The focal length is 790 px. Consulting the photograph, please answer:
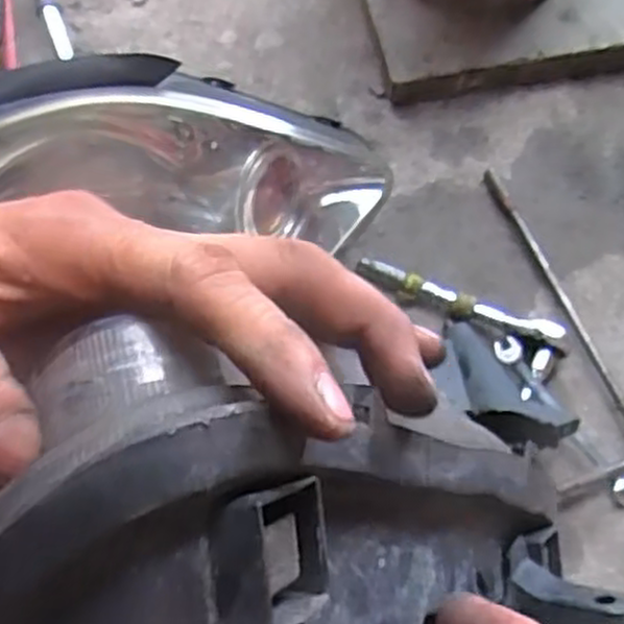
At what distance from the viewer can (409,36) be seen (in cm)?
78.4

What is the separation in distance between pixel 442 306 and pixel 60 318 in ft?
1.684

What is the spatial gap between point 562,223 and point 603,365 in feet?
0.477

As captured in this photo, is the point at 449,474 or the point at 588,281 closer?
the point at 449,474

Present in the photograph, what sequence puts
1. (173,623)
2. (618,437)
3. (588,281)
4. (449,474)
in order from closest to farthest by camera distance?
(173,623) < (449,474) < (618,437) < (588,281)

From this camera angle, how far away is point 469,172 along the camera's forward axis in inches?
29.74

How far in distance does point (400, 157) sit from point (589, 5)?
27.2 centimetres

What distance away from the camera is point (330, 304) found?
0.677 ft

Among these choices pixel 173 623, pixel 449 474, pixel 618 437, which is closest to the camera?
pixel 173 623

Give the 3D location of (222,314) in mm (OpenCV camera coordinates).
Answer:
(-19, 0, 171)

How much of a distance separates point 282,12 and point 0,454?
0.739 m

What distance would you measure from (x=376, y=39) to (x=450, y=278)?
27.3 centimetres

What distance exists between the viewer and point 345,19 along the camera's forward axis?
808 millimetres

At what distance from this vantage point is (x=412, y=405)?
0.209 metres

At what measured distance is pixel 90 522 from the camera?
158 mm

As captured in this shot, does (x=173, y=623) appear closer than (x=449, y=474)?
Yes

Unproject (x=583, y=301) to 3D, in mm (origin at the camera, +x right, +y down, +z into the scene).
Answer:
(245, -11, 710)

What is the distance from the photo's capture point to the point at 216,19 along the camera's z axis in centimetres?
83.6

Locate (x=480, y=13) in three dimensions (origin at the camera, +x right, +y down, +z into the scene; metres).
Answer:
(0.181, -0.321, 0.816)

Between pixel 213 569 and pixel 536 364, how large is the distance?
530mm

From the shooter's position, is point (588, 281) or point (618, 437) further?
point (588, 281)

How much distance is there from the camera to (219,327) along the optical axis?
0.563 ft

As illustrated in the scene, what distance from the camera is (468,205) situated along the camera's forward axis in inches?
29.28
